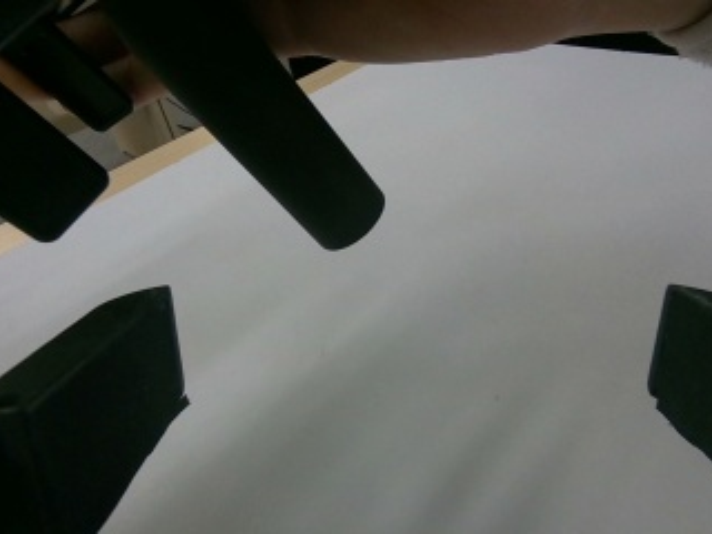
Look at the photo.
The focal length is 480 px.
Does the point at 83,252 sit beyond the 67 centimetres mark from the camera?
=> Nope
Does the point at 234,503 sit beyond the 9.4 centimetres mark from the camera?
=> Yep
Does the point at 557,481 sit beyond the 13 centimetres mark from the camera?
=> Yep
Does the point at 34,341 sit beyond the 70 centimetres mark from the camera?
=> Nope
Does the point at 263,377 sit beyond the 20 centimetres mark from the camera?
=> Yep
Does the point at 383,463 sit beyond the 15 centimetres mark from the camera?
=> Yep
